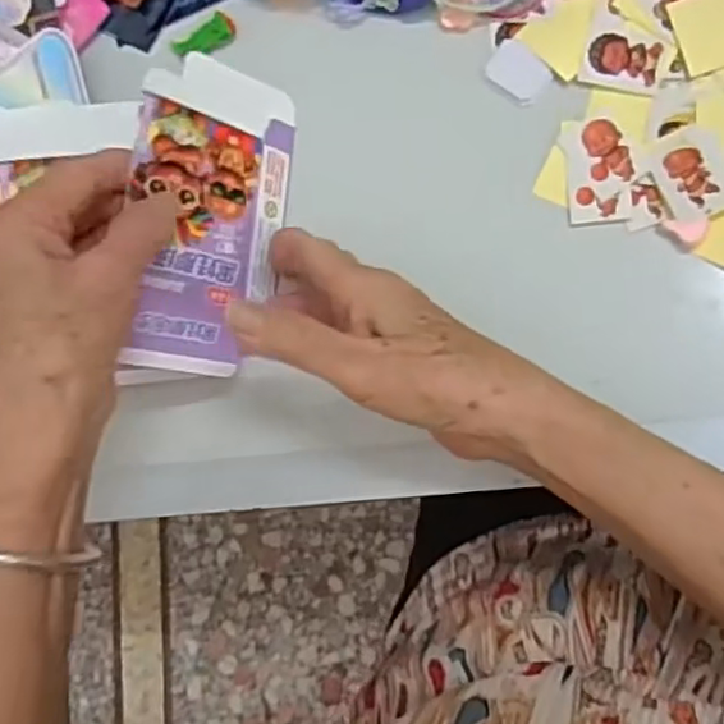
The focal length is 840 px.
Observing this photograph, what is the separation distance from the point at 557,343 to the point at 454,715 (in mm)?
183

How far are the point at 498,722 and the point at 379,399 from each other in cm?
11.8

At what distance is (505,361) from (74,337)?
155 millimetres

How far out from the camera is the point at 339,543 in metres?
1.063

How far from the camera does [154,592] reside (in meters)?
1.122

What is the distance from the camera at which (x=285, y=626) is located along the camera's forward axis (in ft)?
3.511

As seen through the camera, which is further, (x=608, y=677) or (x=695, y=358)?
(x=695, y=358)

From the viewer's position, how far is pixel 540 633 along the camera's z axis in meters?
0.391

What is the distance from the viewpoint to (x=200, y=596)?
1.106m

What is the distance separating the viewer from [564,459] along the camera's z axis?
0.308 m

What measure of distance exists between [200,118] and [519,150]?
0.503ft

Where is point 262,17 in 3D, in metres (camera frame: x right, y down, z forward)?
(-0.050, -0.184, 0.451)

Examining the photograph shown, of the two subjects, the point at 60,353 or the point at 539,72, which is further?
the point at 539,72

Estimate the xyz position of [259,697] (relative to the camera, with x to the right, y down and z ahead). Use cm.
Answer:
(-11.7, 40.8, 106.5)

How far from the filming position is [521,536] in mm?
489

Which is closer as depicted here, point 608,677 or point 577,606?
point 608,677

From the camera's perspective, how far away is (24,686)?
32.5 centimetres

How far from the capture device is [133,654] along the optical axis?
1118 millimetres

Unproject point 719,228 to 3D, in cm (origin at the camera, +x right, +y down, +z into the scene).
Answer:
(16.9, -6.3, 37.0)

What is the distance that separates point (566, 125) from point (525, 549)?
0.788 feet

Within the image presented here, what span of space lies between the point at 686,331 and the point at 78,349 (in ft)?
0.847
